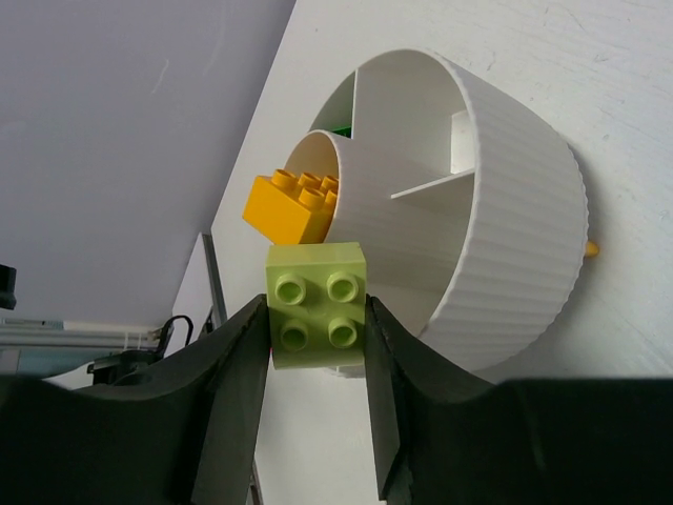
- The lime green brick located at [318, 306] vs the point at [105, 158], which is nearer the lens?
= lime green brick located at [318, 306]
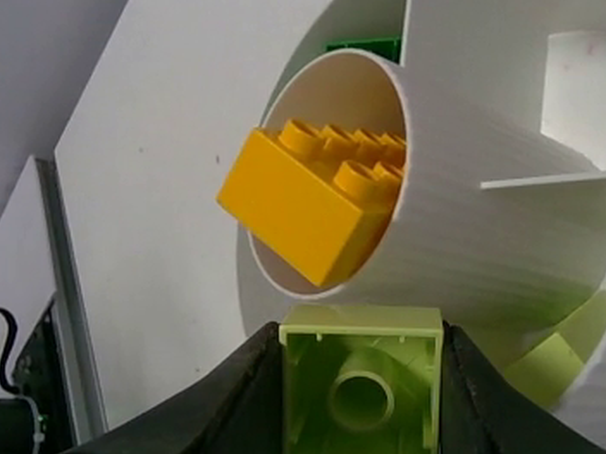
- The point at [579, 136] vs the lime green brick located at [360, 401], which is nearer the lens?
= lime green brick located at [360, 401]
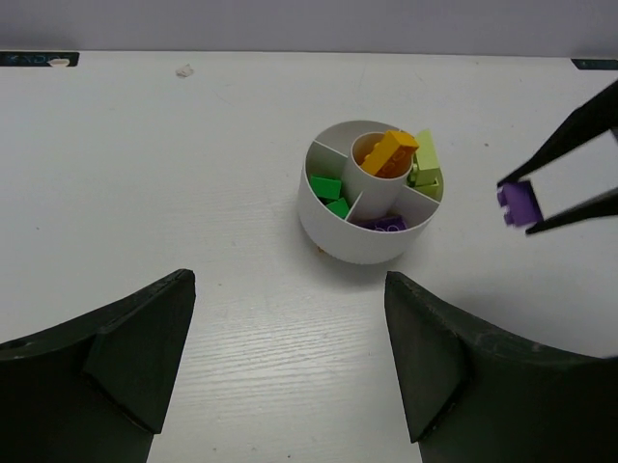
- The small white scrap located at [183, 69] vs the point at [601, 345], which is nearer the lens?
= point at [601, 345]
